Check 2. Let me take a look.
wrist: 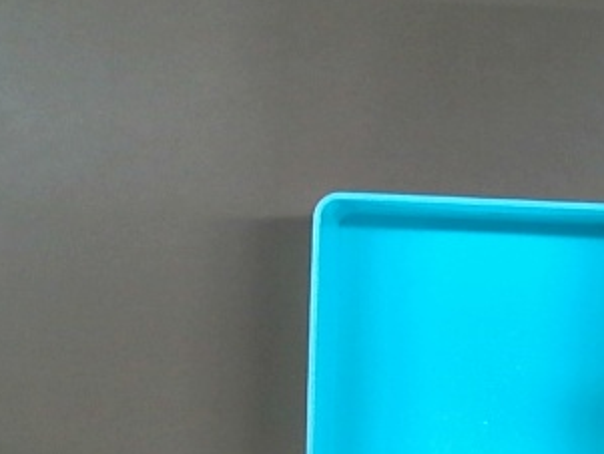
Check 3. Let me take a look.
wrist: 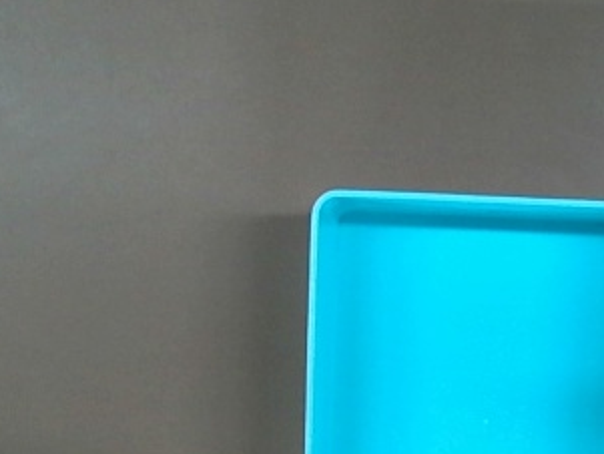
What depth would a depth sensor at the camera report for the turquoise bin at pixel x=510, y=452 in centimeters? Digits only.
53.8
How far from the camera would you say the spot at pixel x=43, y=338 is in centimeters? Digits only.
57.0
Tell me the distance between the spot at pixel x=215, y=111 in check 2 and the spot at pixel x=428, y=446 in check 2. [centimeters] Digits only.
28.3
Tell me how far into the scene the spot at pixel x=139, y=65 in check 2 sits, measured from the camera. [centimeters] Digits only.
56.8
